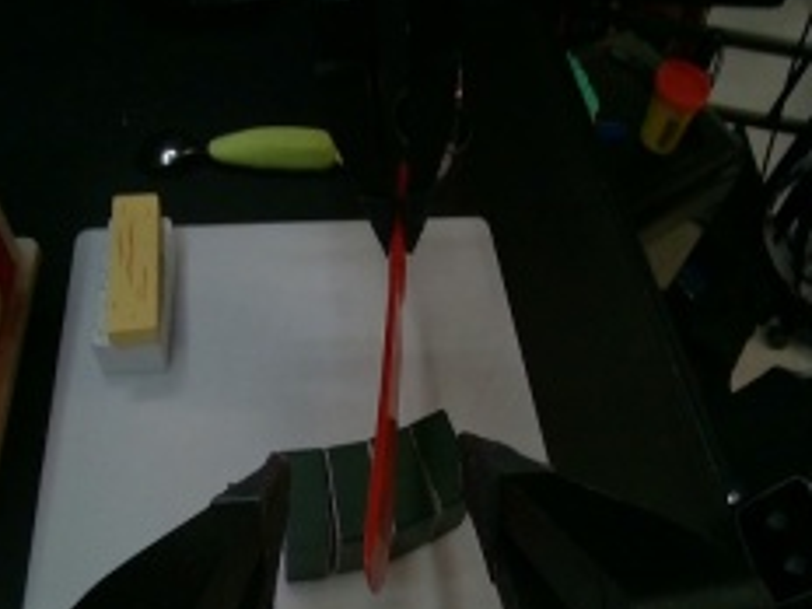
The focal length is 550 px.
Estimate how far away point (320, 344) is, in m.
0.347
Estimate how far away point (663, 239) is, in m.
0.647
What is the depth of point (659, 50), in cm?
64.1
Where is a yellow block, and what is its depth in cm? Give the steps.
Position in the image: (134, 236)
Edge pixels: (108, 268), (164, 270)
Apparent size = √((164 − 108)² + (270 − 268)²) = 56 px
Actual size ≈ 3.2 cm
Distance from the camera = focal length × actual size / apparent size = 550 × 3.2 / 56 = 31.4 cm
